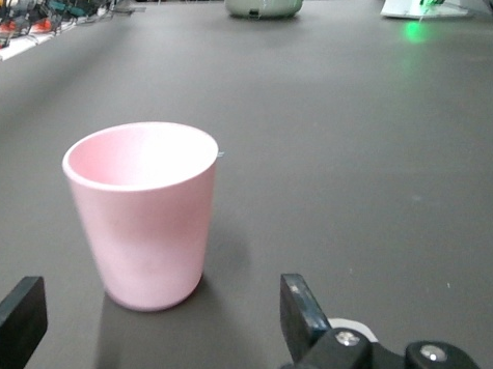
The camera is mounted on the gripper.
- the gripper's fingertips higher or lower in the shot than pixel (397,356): Higher.
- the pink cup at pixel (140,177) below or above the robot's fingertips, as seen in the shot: Above.
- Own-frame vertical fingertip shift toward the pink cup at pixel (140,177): Up.
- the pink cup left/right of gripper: Left.
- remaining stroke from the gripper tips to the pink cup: 0.075 m.
